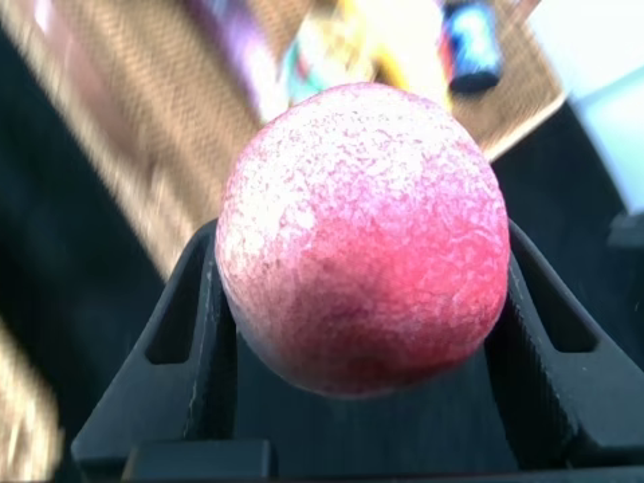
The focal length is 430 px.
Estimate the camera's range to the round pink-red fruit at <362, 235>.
About 8.0cm
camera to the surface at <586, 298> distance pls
About 46.4cm
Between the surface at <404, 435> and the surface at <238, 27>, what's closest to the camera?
The surface at <238, 27>
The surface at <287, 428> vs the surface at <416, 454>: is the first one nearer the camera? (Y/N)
Y
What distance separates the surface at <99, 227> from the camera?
About 23.6cm
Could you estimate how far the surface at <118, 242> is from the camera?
About 23.9cm
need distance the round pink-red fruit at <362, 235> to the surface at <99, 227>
About 20.3cm
